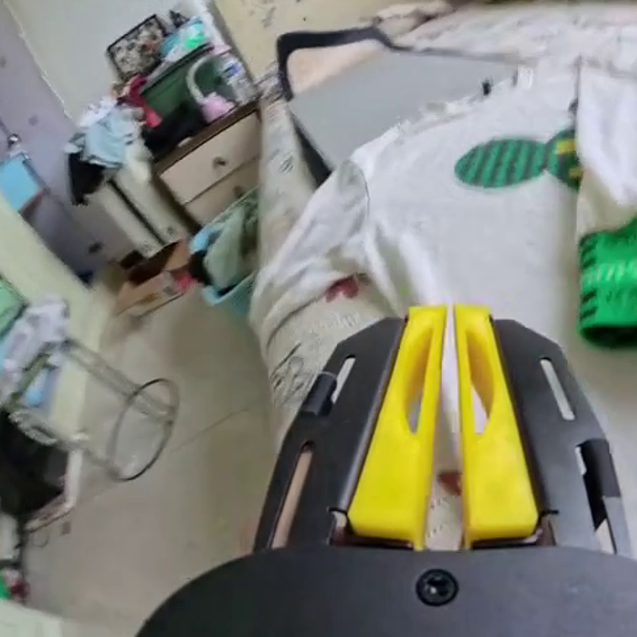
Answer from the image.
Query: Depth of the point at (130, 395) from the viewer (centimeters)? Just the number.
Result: 153
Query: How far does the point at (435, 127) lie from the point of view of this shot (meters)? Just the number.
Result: 0.48
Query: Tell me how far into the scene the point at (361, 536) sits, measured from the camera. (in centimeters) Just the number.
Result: 6
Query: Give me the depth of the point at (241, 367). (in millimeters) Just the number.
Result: 1203
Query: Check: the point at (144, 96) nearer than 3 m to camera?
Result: yes
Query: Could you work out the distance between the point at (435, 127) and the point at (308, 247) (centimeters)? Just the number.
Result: 27
